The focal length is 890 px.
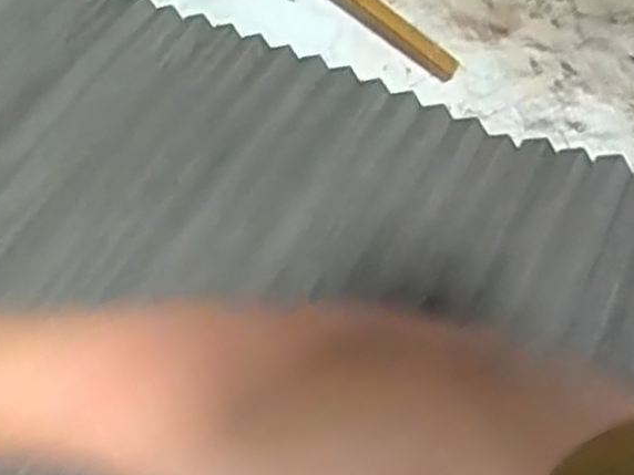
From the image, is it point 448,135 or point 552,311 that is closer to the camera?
point 552,311

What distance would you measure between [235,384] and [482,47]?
1.248 ft

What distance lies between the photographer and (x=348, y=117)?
48.4 cm

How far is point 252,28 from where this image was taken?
60.4cm

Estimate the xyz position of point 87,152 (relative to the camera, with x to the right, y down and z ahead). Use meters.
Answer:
(-0.120, -0.045, 0.461)

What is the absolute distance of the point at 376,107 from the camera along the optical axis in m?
0.488

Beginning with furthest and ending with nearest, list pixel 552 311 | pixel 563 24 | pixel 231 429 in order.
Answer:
pixel 563 24 → pixel 552 311 → pixel 231 429

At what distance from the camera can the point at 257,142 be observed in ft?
1.541

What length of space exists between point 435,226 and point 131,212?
0.153 metres

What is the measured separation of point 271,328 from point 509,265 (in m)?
0.170

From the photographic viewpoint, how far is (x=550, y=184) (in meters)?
0.462

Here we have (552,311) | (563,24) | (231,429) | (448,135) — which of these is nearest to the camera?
(231,429)

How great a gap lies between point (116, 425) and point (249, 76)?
0.244 meters

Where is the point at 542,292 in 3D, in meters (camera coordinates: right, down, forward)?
(0.107, 0.026, 0.426)

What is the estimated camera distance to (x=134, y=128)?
0.471 metres

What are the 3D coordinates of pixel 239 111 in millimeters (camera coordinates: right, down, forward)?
(-42, -69, 480)

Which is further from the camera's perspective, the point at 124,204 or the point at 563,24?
the point at 563,24

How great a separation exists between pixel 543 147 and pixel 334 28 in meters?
0.200

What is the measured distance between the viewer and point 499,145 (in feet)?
1.560

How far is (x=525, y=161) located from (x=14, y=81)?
0.931ft

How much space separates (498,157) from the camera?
47.2 cm

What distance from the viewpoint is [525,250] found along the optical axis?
43.7cm
